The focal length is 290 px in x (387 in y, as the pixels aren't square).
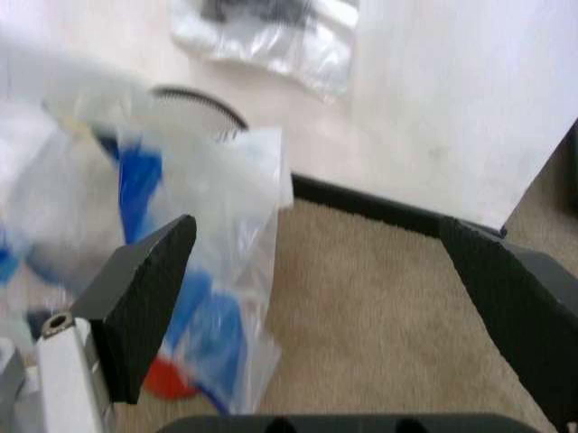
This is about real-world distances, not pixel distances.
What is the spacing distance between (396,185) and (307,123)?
205mm

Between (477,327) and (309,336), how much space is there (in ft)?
1.017

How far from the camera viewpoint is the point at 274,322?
1.672 ft

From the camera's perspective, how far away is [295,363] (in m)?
0.472

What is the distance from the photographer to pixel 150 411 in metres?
0.418

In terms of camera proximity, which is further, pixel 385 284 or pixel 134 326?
pixel 385 284

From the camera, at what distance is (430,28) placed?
43.4 centimetres

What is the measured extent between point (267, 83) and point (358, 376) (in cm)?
40.9

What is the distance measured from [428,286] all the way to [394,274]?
0.067 meters

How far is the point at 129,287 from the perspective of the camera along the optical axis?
0.076m

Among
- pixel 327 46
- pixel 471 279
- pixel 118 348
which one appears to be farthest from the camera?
pixel 327 46

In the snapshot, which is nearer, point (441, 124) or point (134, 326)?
point (134, 326)

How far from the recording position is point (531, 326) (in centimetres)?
7.8

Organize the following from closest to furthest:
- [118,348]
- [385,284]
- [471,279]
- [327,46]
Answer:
[118,348] → [471,279] → [327,46] → [385,284]

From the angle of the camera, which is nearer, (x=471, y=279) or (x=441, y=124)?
(x=471, y=279)

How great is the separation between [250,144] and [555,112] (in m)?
0.492

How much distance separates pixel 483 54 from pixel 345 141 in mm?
236

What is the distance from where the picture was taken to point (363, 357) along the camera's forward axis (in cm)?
48.3

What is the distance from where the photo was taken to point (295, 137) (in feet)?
1.926

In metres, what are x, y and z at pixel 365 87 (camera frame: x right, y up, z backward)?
(0.137, 0.169, -0.504)

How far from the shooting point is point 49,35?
0.593m

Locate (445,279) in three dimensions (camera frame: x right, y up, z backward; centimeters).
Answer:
(32.0, -9.1, -58.3)

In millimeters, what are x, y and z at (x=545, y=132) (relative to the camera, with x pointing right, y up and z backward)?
(429, 107, -476)
